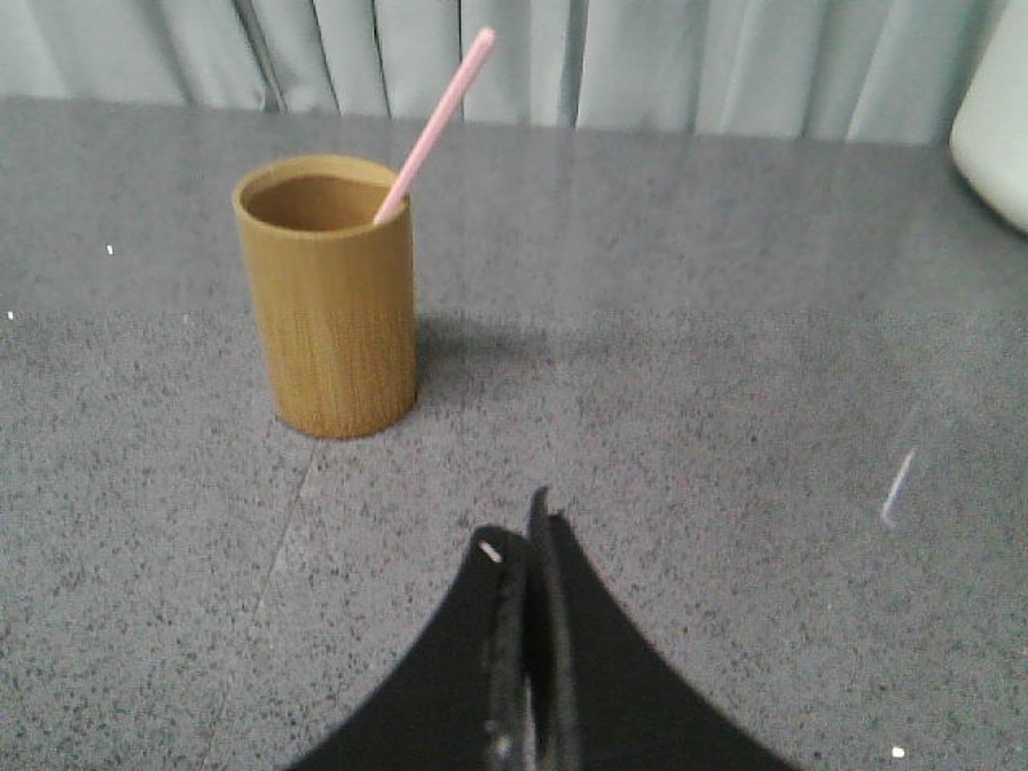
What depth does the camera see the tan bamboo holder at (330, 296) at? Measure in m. 0.366 metres
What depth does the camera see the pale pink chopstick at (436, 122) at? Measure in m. 0.339 metres
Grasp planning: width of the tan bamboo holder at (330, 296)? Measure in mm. 78 millimetres
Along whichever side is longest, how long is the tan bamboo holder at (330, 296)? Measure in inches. 5.7 inches
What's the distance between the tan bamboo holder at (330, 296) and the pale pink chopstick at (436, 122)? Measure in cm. 9.2 centimetres
